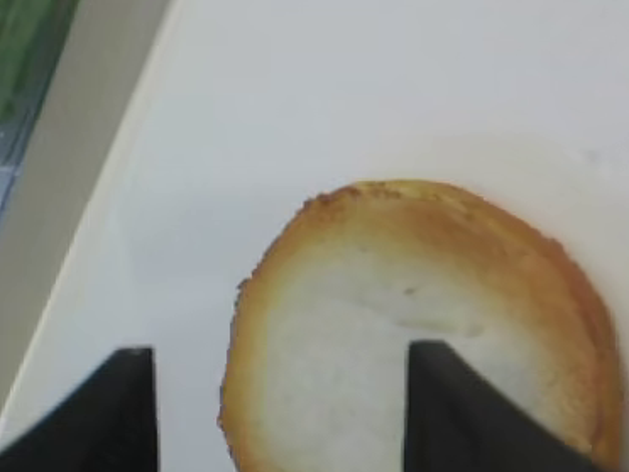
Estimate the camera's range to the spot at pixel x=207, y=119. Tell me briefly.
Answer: Roughly 9.8 inches from the viewpoint.
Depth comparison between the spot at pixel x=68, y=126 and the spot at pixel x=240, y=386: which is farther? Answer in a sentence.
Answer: The spot at pixel x=68, y=126 is further away.
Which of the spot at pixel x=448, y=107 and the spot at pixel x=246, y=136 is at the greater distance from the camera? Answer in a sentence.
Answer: That's the spot at pixel x=246, y=136.
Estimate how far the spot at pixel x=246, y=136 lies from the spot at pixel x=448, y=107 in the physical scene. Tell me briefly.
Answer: Looks like 2.5 inches.
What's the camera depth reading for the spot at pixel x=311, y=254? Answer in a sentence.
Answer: I'd say 7.8 inches.
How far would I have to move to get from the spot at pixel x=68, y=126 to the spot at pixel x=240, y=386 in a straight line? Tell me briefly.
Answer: Around 4.3 inches.
